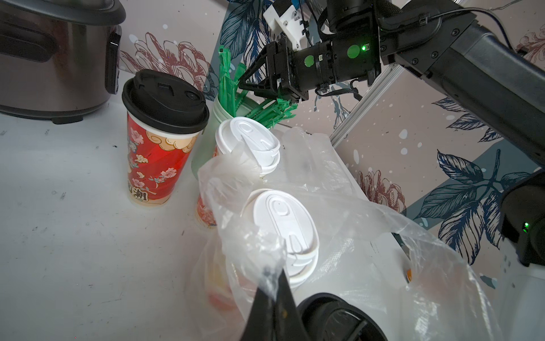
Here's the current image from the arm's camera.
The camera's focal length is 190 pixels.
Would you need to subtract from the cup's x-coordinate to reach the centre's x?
no

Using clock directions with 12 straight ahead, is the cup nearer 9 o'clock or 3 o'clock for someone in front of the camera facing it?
3 o'clock

